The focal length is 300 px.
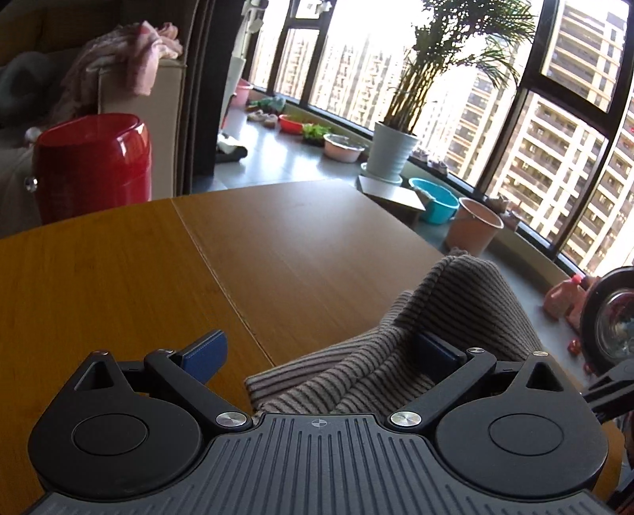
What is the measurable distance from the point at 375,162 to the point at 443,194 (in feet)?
1.605

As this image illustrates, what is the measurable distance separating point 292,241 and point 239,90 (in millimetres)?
3324

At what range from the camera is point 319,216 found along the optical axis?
1.148 ft

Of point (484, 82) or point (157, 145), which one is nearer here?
point (157, 145)

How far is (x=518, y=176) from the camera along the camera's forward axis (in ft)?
5.168

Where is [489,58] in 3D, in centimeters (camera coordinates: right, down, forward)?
(110.3, -130.5, 132.5)

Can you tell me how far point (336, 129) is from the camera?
2449 mm

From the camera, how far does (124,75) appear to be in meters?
0.494

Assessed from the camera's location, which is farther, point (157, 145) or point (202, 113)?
point (202, 113)

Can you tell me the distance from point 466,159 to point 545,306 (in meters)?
1.107

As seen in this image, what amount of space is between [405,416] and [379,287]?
0.217 metres

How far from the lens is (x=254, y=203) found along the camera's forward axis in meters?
0.337

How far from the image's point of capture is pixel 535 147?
141.8 cm

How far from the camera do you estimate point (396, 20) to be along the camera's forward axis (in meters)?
1.751

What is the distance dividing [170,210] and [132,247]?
0.227ft

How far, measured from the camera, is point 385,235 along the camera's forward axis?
0.356 meters

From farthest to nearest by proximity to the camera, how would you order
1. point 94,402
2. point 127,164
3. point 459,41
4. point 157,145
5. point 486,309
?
point 459,41
point 157,145
point 127,164
point 486,309
point 94,402

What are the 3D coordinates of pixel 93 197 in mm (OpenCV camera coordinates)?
(-370, -107, 378)

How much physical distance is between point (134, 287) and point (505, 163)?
82.59 inches

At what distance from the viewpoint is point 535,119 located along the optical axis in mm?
1343

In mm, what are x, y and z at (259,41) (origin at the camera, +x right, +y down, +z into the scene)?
(-748, -2823, 2969)

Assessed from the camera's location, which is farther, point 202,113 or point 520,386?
point 202,113

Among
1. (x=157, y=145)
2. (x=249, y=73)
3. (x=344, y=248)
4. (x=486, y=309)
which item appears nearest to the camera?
(x=486, y=309)
